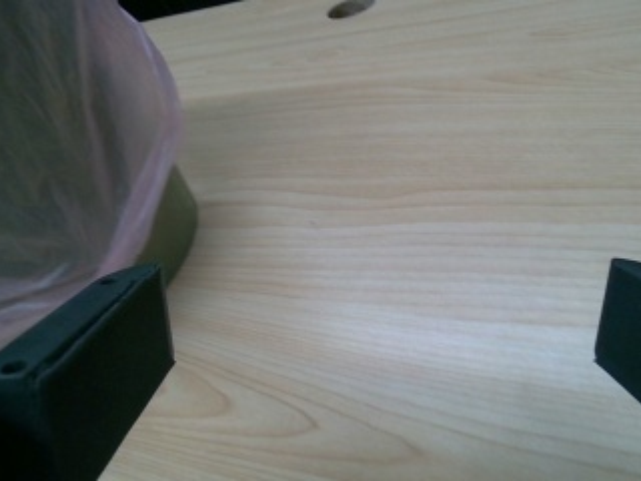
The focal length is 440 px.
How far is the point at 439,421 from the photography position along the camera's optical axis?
152mm

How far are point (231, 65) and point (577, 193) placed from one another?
34.3 cm

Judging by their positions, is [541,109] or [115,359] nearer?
[115,359]

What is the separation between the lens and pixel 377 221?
0.741ft

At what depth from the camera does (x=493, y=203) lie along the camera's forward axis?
8.24 inches

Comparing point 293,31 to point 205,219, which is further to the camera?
point 293,31

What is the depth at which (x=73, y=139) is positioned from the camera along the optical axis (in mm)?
187

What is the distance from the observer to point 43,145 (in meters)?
0.178

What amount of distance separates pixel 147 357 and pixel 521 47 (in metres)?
0.312

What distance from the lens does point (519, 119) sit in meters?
0.243

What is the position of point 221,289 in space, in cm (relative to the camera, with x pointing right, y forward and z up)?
(-5.1, 22.9, -2.6)

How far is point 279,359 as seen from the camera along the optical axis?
19.0 cm

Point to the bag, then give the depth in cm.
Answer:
(31,171), 17.6 cm

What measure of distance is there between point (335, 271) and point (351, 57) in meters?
0.223

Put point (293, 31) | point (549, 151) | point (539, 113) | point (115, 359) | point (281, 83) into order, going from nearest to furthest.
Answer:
point (115, 359) → point (549, 151) → point (539, 113) → point (281, 83) → point (293, 31)

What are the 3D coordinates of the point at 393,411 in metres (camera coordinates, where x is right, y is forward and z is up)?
(0.027, 0.159, -0.063)

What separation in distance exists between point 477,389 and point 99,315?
131 mm

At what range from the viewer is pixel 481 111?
10.18 inches
